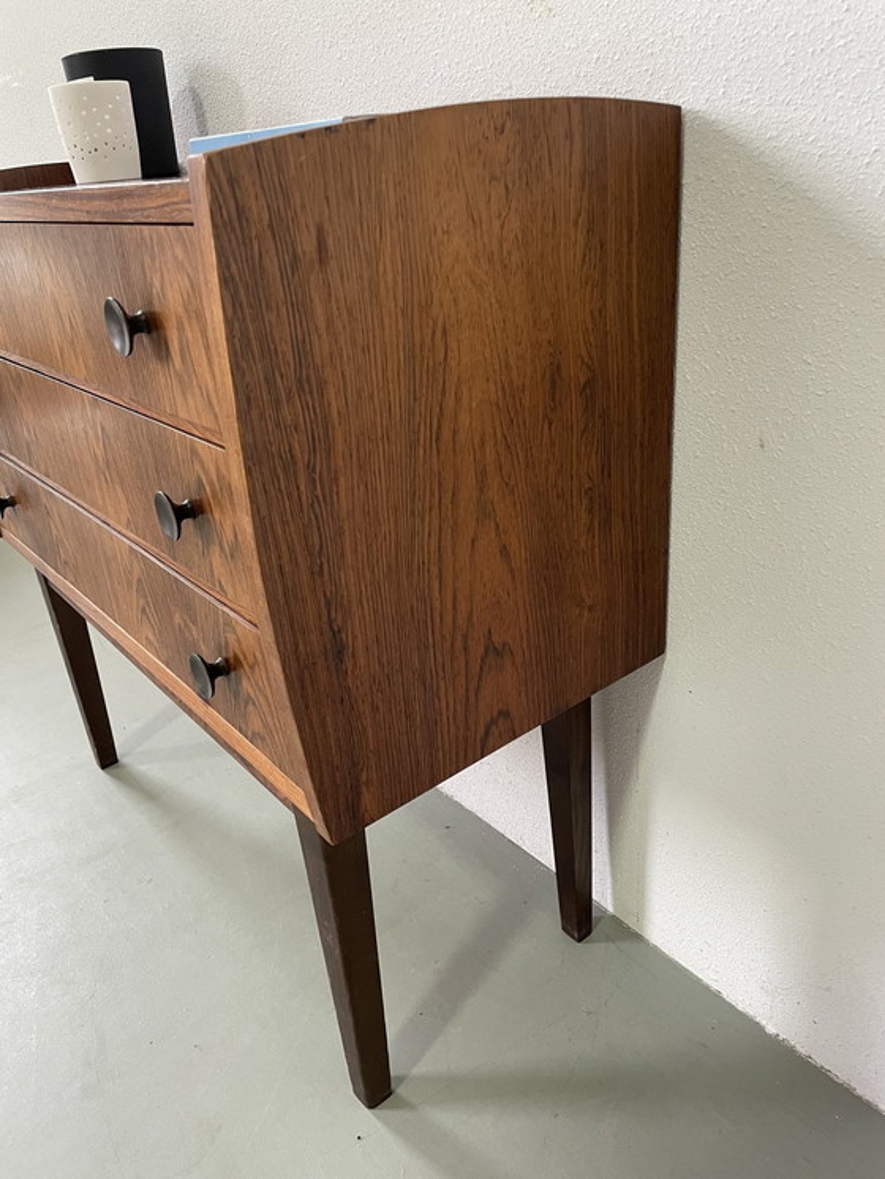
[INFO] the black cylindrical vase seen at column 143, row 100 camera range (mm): 1307
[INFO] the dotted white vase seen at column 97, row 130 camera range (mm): 1197
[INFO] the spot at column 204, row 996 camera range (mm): 1376
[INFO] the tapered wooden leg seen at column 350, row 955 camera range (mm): 1146
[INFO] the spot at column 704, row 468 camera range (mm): 1109
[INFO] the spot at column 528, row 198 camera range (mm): 960
